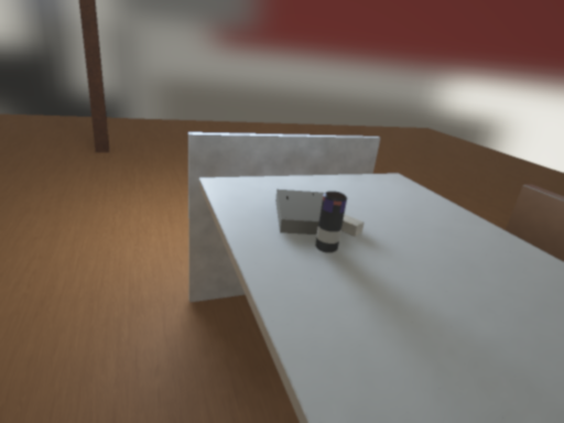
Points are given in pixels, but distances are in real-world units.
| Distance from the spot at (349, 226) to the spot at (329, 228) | 13.5 cm |
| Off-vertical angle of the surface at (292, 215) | 88° |
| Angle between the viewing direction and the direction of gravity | 66° |
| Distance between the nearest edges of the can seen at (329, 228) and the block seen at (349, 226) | 7.8 cm |
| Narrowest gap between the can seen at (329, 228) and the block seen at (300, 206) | 3.6 cm |
